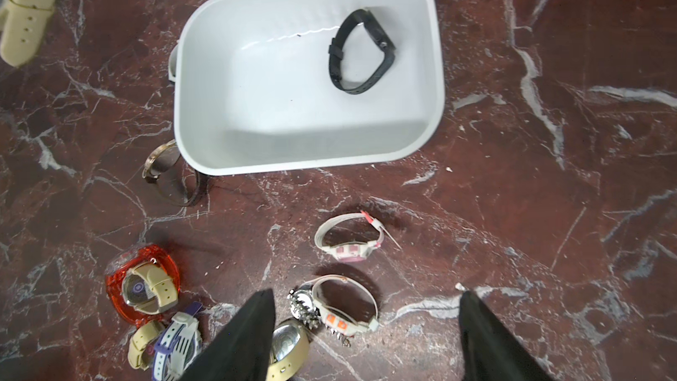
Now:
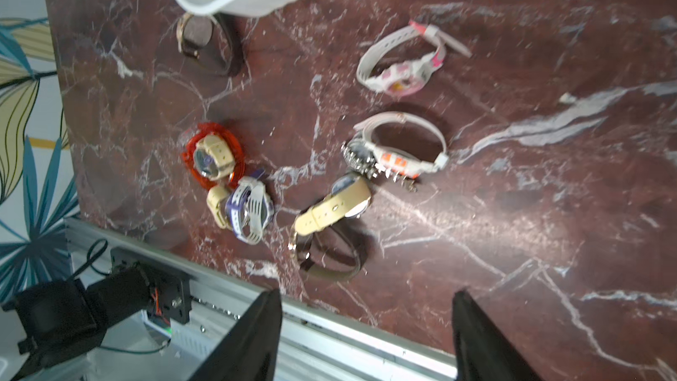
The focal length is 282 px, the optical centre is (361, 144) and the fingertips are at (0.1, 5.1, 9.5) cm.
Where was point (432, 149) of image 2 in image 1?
[366, 308]
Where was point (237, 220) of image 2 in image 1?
[161, 364]
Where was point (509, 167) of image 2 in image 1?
[421, 332]
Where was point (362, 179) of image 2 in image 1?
[303, 328]
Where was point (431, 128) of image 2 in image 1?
[367, 293]
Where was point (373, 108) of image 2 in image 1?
[322, 264]
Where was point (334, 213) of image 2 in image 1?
[281, 375]
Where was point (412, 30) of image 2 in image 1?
[363, 216]
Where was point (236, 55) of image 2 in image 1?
[200, 190]
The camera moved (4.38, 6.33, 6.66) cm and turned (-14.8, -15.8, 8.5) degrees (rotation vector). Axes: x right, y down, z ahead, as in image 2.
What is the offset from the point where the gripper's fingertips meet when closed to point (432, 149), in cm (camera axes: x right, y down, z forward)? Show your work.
Match in image 1: (366, 308)
Lens distortion: small, but non-square pixels can throw off triangulation
Depth by eye ≈ 22.0 cm
Right of the camera = (x − centre x) × depth / focal length = (432 − 361) × 22.0 / 282 = 5.5 cm
Down from the camera = (y − centre y) × depth / focal length = (149 − 144) × 22.0 / 282 = 0.4 cm
From the fingertips = (right, down, depth) − fingertips = (5.5, 0.4, 22.0) − (0.1, 5.1, 9.5) = (5.4, -4.7, 12.5) cm
Would closing now pinch that exact spot? no
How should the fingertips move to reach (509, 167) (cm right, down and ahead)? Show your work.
Match in image 1: (421, 332)
Lens distortion: small, but non-square pixels can throw off triangulation
Depth by eye ≈ 19.7 cm
Right of the camera = (x − centre x) × depth / focal length = (509 − 361) × 19.7 / 282 = 10.3 cm
Down from the camera = (y − centre y) × depth / focal length = (167 − 144) × 19.7 / 282 = 1.6 cm
From the fingertips = (right, down, depth) − fingertips = (10.3, 1.6, 19.7) − (0.1, 5.1, 9.5) = (10.2, -3.5, 10.2) cm
Would closing now pinch that exact spot? no
